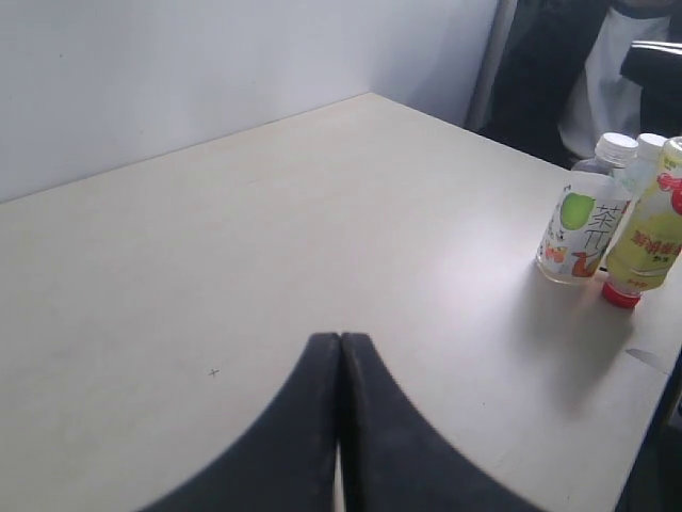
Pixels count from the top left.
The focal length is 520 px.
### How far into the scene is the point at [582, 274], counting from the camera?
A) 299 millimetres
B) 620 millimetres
B

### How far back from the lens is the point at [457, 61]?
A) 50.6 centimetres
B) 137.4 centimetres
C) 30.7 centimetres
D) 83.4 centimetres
B

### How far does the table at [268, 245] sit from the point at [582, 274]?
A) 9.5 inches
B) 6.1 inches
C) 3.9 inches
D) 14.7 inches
D

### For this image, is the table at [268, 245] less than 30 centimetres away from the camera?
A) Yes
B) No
B

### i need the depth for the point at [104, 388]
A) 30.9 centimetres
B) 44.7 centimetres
B

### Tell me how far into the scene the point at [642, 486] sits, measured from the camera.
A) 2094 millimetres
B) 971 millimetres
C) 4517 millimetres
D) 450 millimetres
D

